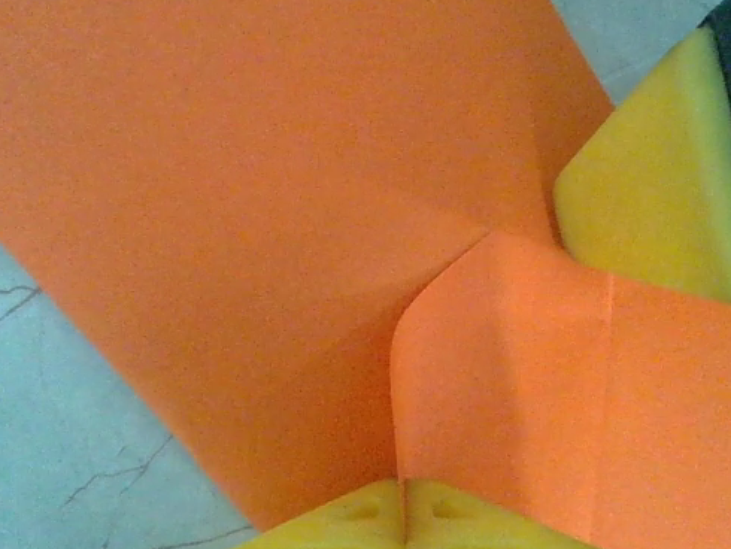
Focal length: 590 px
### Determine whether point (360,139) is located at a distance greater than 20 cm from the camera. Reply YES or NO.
NO

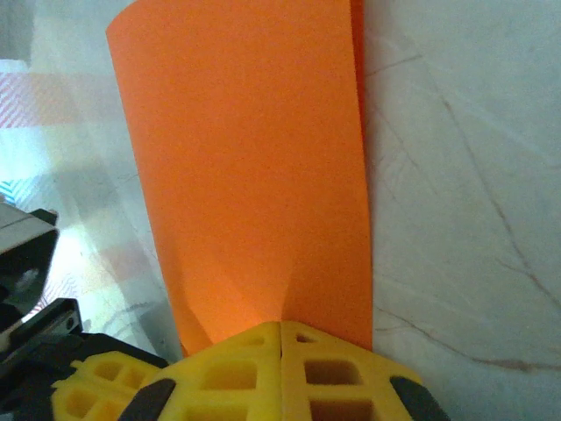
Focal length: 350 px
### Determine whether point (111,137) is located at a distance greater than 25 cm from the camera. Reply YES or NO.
NO

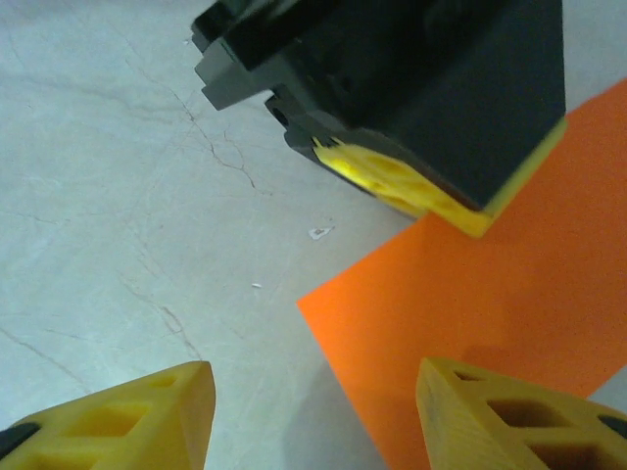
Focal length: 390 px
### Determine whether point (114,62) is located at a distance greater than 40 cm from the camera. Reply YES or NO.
NO

